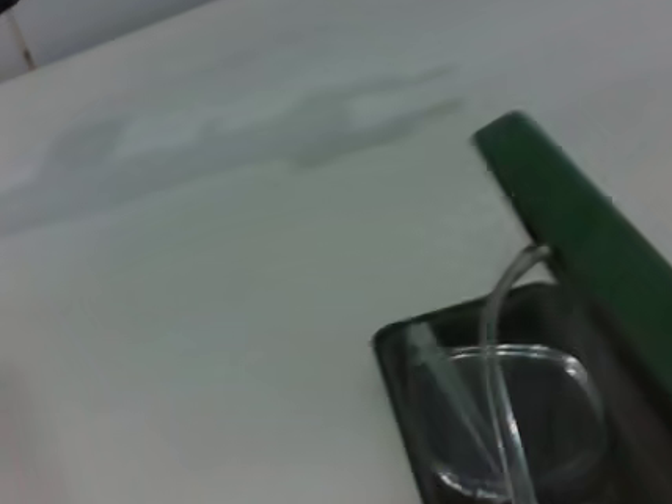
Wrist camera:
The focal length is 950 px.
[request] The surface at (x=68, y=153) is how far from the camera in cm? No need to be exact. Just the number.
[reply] 59
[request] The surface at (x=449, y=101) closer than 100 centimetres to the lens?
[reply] yes
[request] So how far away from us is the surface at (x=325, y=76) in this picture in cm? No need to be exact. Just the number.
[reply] 60
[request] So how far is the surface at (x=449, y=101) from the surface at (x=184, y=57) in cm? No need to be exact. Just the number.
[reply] 25
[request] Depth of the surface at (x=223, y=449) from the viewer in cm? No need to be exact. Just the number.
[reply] 32
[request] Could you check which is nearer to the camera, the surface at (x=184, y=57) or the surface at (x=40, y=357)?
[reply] surface at (x=40, y=357)
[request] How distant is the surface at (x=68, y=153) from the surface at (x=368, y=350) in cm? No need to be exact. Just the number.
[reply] 31
